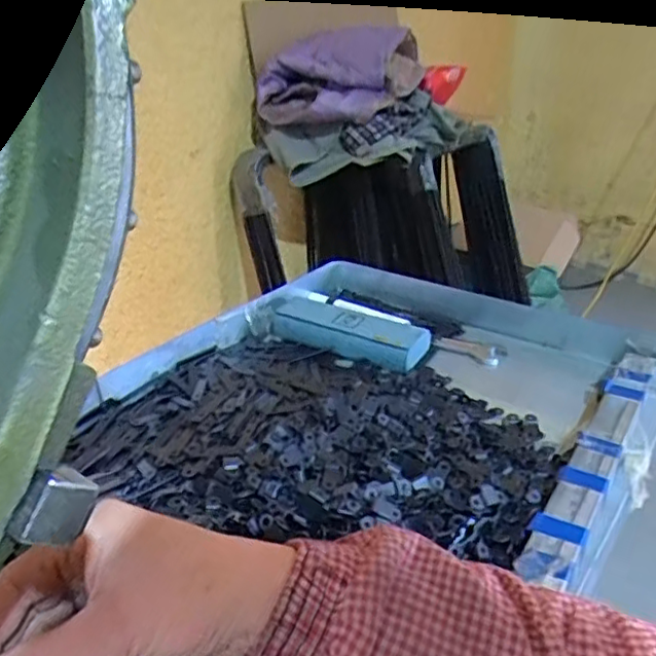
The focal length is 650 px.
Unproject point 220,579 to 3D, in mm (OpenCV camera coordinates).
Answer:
(-45, 105, 271)

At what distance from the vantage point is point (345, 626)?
0.877 ft

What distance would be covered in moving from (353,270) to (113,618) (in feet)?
1.825

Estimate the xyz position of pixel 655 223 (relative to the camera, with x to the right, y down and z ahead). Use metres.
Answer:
(1.269, -0.404, 2.520)

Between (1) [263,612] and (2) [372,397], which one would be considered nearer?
(1) [263,612]

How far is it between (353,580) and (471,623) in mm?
55

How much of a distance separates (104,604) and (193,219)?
136.4 cm

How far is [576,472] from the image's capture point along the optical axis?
1.506 feet

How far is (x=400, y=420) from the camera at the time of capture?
531 millimetres

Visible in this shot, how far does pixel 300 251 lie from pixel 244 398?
4.312 ft

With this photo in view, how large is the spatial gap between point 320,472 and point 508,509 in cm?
13.1

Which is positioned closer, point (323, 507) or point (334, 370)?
point (323, 507)

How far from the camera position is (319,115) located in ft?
4.667

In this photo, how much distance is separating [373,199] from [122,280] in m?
0.637

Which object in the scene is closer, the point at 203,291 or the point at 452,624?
the point at 452,624

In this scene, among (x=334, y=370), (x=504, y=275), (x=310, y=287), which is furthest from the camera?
(x=504, y=275)

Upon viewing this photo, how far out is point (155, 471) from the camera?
485mm

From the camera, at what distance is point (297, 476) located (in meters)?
0.457

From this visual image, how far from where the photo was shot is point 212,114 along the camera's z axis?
4.857 feet

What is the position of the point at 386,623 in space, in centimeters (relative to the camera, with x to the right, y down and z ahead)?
(2.5, 12.5, 27.5)

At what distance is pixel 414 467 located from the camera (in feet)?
1.555

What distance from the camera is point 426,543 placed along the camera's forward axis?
11.99 inches

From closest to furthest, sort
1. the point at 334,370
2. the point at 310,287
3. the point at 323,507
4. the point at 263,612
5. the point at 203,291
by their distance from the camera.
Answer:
1. the point at 263,612
2. the point at 323,507
3. the point at 334,370
4. the point at 310,287
5. the point at 203,291
